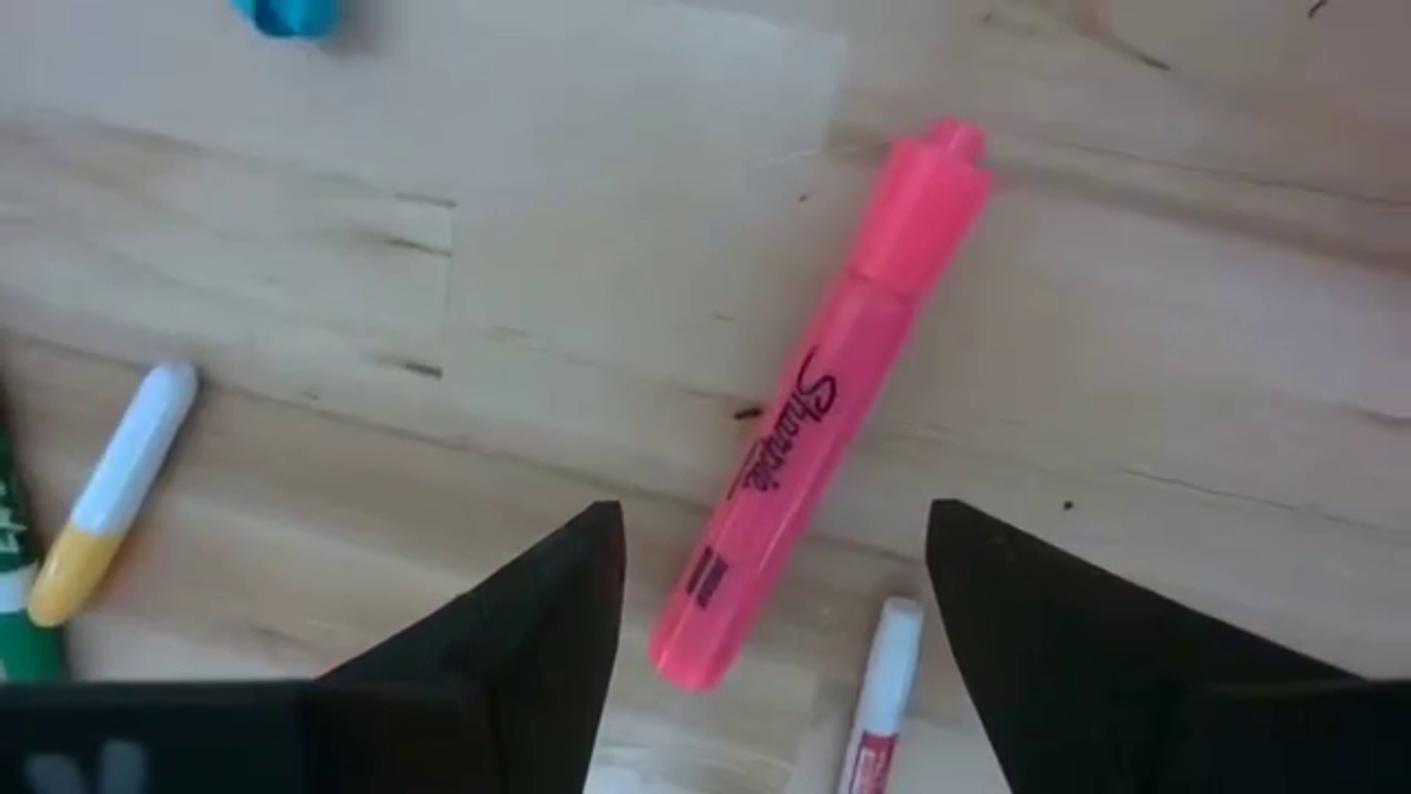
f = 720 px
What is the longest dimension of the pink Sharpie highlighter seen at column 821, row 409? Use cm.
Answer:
Around 12.3 centimetres long.
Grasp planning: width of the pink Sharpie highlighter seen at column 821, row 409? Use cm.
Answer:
I'd put it at 1.6 centimetres.
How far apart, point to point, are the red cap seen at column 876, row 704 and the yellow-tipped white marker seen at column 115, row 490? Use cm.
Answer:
Roughly 18.7 centimetres in a straight line.
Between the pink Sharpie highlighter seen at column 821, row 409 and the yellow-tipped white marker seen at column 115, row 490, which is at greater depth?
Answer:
That's the yellow-tipped white marker.
